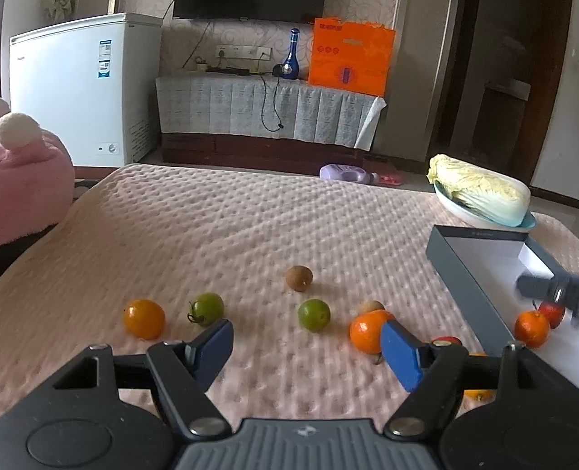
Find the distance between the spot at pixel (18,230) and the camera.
27.6 centimeters
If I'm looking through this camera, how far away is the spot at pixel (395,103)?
197.9 centimeters
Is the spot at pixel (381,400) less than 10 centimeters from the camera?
no
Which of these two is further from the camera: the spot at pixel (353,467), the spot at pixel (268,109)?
the spot at pixel (268,109)
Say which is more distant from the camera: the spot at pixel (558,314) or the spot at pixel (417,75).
the spot at pixel (417,75)
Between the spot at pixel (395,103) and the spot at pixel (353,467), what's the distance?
222.7 centimeters
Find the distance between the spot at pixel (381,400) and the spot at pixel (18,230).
38.6 centimeters
